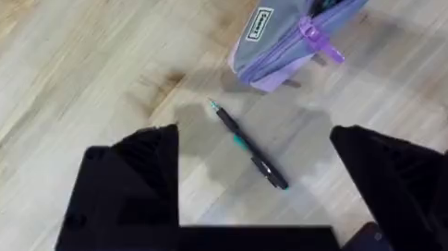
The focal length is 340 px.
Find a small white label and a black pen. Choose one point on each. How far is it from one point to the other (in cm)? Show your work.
Small white label: at (265, 12), depth ≈ 36.6 cm
Black pen: at (265, 165), depth ≈ 41.7 cm
Gap across the image ≈ 17.6 cm
Depth gap = 41.7 − 36.6 = 5.1 cm
Total distance = √(gap across the image² + depth gap²) = √(17.6² + 5.1²) = 18.3 cm
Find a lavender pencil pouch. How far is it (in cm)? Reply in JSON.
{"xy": [287, 32], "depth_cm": 33.2}
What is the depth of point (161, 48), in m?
0.443
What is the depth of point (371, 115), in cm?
40.8
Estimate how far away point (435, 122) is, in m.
0.399
